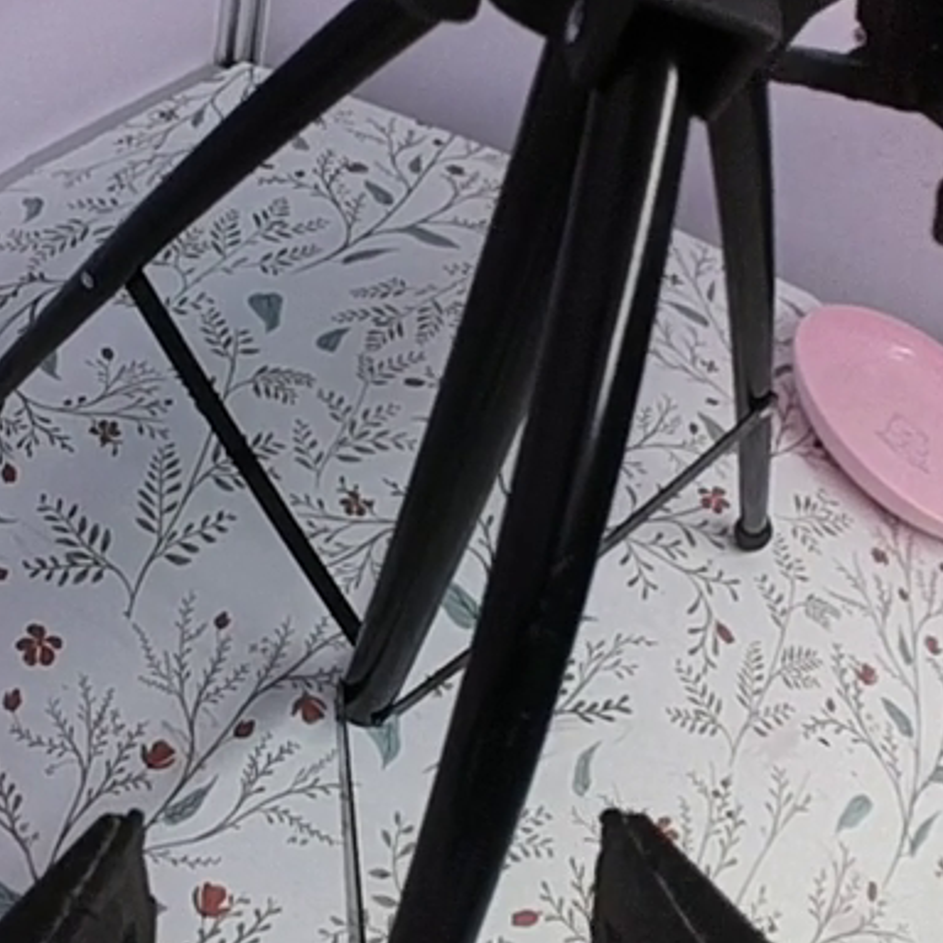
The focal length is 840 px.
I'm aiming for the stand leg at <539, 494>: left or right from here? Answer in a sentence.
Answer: With the gripper as reference, the stand leg at <539, 494> sits to the right.
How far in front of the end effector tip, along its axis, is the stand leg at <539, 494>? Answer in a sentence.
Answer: The gripper's remaining advance to be level with the stand leg at <539, 494> is 0.022 metres.
